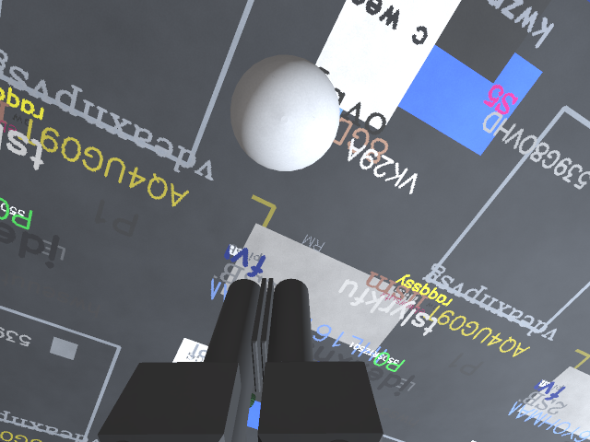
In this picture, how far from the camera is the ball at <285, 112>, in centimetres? ~13.0 centimetres.
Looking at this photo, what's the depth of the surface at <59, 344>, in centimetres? ~25.5 centimetres.
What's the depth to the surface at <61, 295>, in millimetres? ~235 millimetres.
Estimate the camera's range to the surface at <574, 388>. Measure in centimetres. ~28.7 centimetres.
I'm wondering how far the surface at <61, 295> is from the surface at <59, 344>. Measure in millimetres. ~56 millimetres.
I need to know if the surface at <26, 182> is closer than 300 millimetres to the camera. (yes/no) Yes.
